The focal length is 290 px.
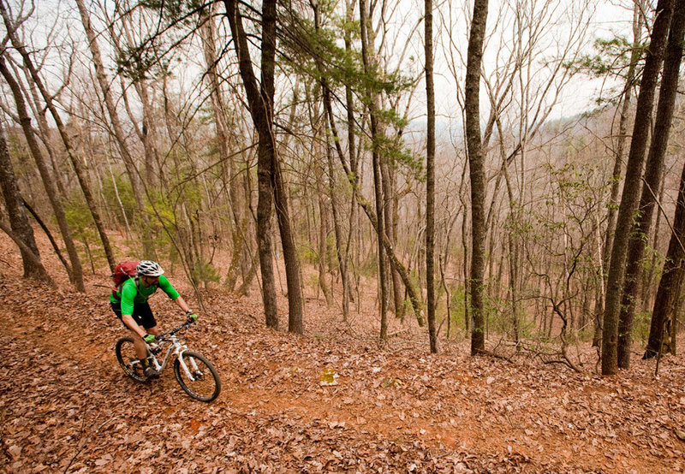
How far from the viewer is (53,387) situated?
4.39 meters

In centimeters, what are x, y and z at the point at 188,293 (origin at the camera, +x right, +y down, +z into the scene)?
(-596, 221, 1123)

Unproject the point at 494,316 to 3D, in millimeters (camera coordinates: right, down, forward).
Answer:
(4519, 2355, 8609)

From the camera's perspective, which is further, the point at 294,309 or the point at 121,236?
the point at 121,236

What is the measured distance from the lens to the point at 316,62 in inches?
210

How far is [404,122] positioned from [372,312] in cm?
1262

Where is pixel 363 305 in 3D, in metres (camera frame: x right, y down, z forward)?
(1.31, 4.26, 18.11)

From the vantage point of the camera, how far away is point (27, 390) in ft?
13.8

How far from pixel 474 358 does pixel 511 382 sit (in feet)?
3.32

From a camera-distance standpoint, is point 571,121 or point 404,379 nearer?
point 404,379

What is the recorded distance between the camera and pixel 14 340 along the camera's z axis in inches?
222

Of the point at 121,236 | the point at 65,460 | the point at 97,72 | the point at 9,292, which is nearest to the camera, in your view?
the point at 65,460

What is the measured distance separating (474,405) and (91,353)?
277 inches

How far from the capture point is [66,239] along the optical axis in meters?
8.54

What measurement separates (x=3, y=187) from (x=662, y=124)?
49.8 ft

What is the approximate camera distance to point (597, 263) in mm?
8703

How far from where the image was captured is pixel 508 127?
13.5 m

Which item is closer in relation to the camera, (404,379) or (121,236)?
(404,379)

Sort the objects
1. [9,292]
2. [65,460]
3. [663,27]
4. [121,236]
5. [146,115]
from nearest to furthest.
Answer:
[65,460] < [663,27] < [9,292] < [146,115] < [121,236]

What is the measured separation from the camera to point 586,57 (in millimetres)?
5988

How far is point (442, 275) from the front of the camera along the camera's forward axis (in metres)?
13.1

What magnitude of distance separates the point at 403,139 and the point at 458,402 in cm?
487

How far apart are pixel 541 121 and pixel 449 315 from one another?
28.5 ft
